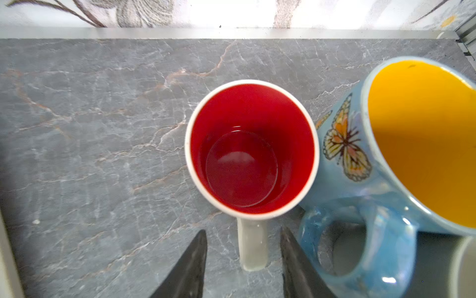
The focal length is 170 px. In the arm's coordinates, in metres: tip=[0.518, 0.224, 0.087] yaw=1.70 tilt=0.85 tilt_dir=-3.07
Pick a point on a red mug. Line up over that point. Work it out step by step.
Red mug: pixel (252, 144)
Where the gripper would land: (237, 229)
Gap right in the image ~ 0.015 m
Gap up in the image ~ 0.077 m
Image right, in the arm's axes = (cos(yaw), sin(yaw)) = (cos(1.70), sin(1.70)) = (-0.129, 0.992)
Image up, in the arm's axes = (-sin(yaw), cos(yaw)) = (-0.992, -0.129)
Move = gap right * image right + gap up * image up = 0.015 * (-0.129, 0.992) + 0.077 * (-0.992, -0.129) = (-0.078, 0.005) m
Goal = tip + move = (0.518, 0.224) + (-0.078, 0.005) = (0.440, 0.229) m
Length of the move = sqrt((-0.078)**2 + 0.005**2) = 0.078 m
Lined up to begin with (within 0.02 m)? 0.078 >= 0.02, so no
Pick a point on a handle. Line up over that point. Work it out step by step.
Handle: pixel (379, 277)
Where the gripper would land: (237, 229)
Gap right in the image ~ 0.057 m
Gap up in the image ~ -0.012 m
Image right, in the arm's axes = (cos(yaw), sin(yaw)) = (cos(1.70), sin(1.70)) = (-0.129, 0.992)
Image up, in the arm's axes = (-sin(yaw), cos(yaw)) = (-0.992, -0.129)
Move = gap right * image right + gap up * image up = 0.057 * (-0.129, 0.992) + (-0.012) * (-0.992, -0.129) = (0.005, 0.058) m
Goal = tip + move = (0.518, 0.224) + (0.005, 0.058) = (0.523, 0.282) m
Length of the move = sqrt(0.005**2 + 0.058**2) = 0.058 m
Lined up to begin with (within 0.02 m)? 0.058 >= 0.02, so no
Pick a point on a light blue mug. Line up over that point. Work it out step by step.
Light blue mug: pixel (361, 191)
Where the gripper would land: (237, 229)
Gap right in the image ~ 0.059 m
Gap up in the image ~ 0.021 m
Image right, in the arm's axes = (cos(yaw), sin(yaw)) = (cos(1.70), sin(1.70)) = (-0.129, 0.992)
Image up, in the arm's axes = (-sin(yaw), cos(yaw)) = (-0.992, -0.129)
Move = gap right * image right + gap up * image up = 0.059 * (-0.129, 0.992) + 0.021 * (-0.992, -0.129) = (-0.028, 0.056) m
Goal = tip + move = (0.518, 0.224) + (-0.028, 0.056) = (0.490, 0.280) m
Length of the move = sqrt((-0.028)**2 + 0.056**2) = 0.063 m
Lined up to begin with (within 0.02 m)? 0.063 >= 0.02, so no
